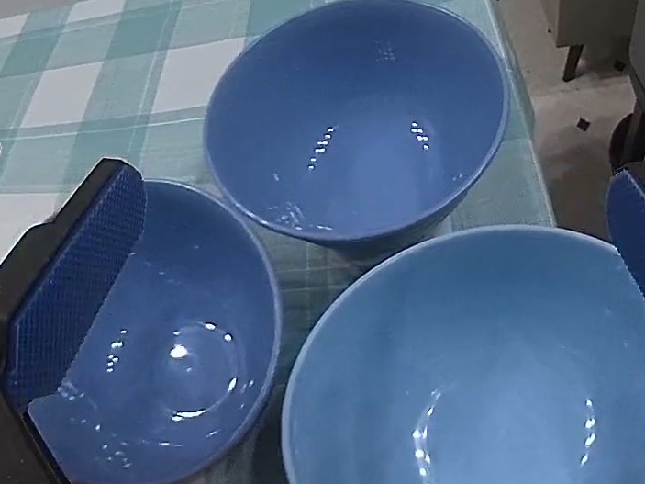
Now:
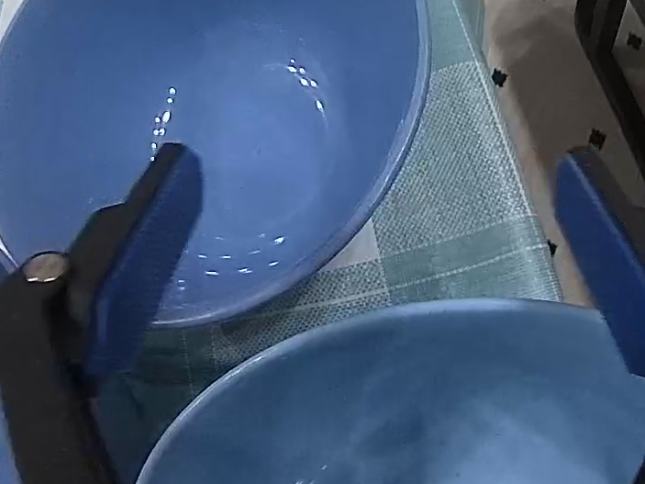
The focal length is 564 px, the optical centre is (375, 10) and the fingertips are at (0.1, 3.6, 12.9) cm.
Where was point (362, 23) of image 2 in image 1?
[461, 102]
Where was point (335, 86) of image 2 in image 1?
[439, 137]
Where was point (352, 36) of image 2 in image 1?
[453, 109]
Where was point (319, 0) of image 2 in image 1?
[433, 86]
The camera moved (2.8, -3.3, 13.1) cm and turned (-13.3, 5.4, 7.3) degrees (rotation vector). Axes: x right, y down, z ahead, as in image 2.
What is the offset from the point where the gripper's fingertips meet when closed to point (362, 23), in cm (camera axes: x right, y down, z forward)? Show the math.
Match in image 1: (461, 102)
Lens distortion: small
Corrected for the turn = (461, 102) rotated by (13.3, -5.4, -7.3) degrees = (409, -38)
Disparity in y = -38 - 23 = -61 px
Pixels from centre = -38 - 10 = -48 px
Depth = (focal length · move down - pixels from centre · move ahead) / disparity = (564 · (-3.3) - (-48) · 13.1) / (-61) = (-1861.2 - (-628.8)) / (-61) = -1232.4 / (-61) = 20.2 cm
Right of the camera = (x - centre x) · depth / focal length = (362 - 375) · 20.2 / 564 = -0.5 cm
Down from the camera = (y - centre y) · depth / focal length = (23 - 10) · 20.2 / 564 = 0.5 cm
Offset = (right, down, depth) - fingertips = (-0.5, 0.5, 20.2) - (0.1, 3.6, 12.9) = (-0.6, -3.1, 7.3) cm
Between the fingers? no
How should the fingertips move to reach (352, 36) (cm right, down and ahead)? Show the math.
Match in image 1: (453, 109)
Lens distortion: small
Corrected for the turn = (453, 109) rotated by (13.3, -5.4, -7.3) degrees = (402, -30)
Disparity in y = -30 - 36 = -66 px
Pixels from centre = -30 - 10 = -40 px
Depth = (focal length · move down - pixels from centre · move ahead) / disparity = (564 · (-3.3) - (-40) · 13.1) / (-66) = (-1861.2 - (-524)) / (-66) = -1337.2 / (-66) = 20.3 cm
Right of the camera = (x - centre x) · depth / focal length = (352 - 375) · 20.3 / 564 = -0.8 cm
Down from the camera = (y - centre y) · depth / focal length = (36 - 10) · 20.3 / 564 = 0.9 cm
Offset = (right, down, depth) - fingertips = (-0.8, 0.9, 20.3) - (0.1, 3.6, 12.9) = (-0.9, -2.7, 7.4) cm
Between the fingers? no
